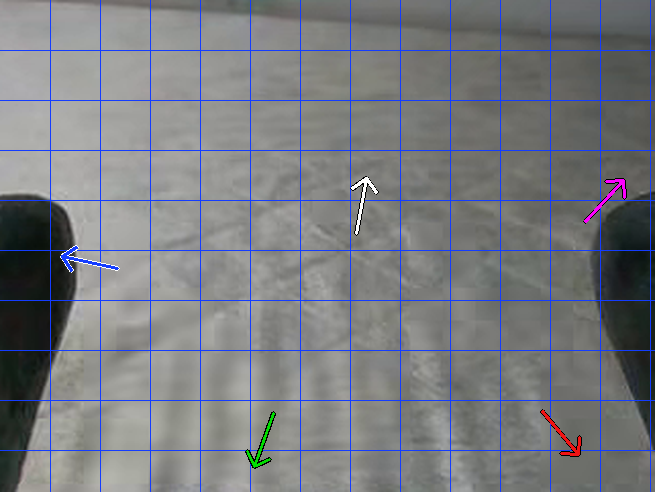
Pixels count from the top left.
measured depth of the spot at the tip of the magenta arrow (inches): 38
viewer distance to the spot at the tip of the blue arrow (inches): 4
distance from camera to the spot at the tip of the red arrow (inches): 24
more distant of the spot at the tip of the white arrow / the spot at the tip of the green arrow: spot at the tip of the white arrow
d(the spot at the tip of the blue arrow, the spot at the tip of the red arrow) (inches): 23
